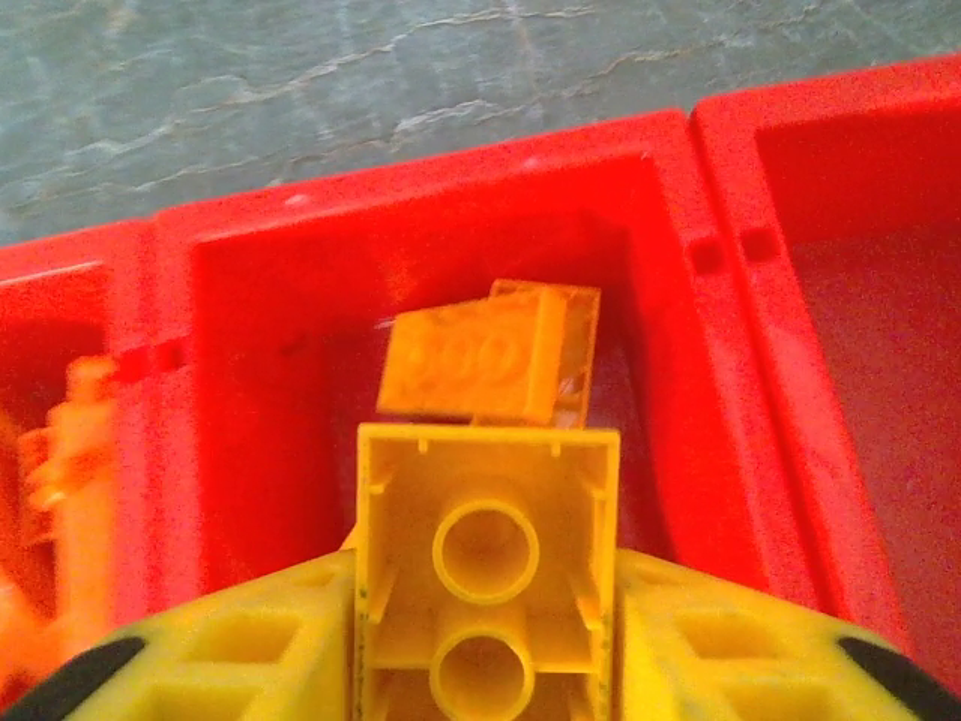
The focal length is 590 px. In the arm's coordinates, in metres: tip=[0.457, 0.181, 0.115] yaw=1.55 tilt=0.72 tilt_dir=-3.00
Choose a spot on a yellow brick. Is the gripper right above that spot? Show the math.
Yellow brick: pixel (488, 558)
Where the gripper would land: (489, 576)
Gap right in the image ~ 0.001 m
Gap up in the image ~ 0.004 m
Image right, in the arm's axes = (cos(yaw), sin(yaw)) = (cos(1.55), sin(1.55)) = (0.021, 1.000)
Image up, in the arm's axes = (-sin(yaw), cos(yaw)) = (-1.000, 0.021)
Move = gap right * image right + gap up * image up = 0.001 * (0.021, 1.000) + 0.004 * (-1.000, 0.021) = (-0.004, 0.001) m
New position = tip + move = (0.457, 0.181) + (-0.004, 0.001) = (0.453, 0.182) m
Distance to move = sqrt((-0.004)**2 + 0.001**2) = 0.004 m
Lined up (within 0.02 m)? 0.004 < 0.02, so yes
